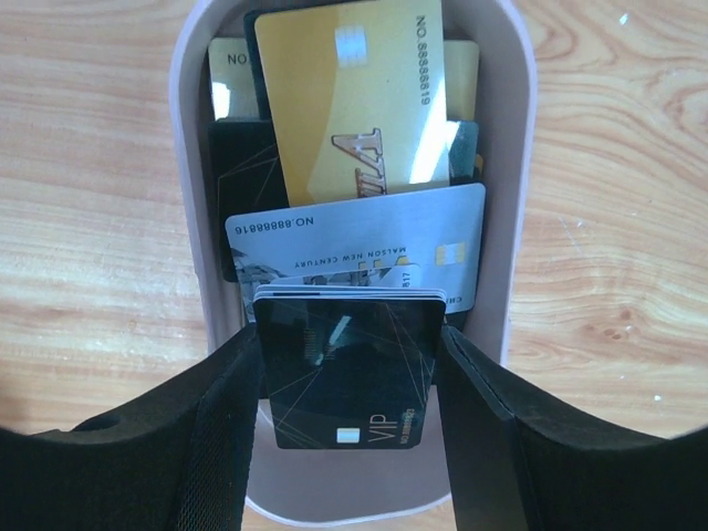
### Which has fewer pixel columns between it and the image's right edge: the gold card seen at x=230, y=69 or the yellow credit card seen at x=351, y=54?
the yellow credit card

### After trading the spots of the yellow credit card seen at x=351, y=54 and the gold card seen at x=230, y=69, which way would the gold card seen at x=230, y=69 have moved in the picture, left or right?
right

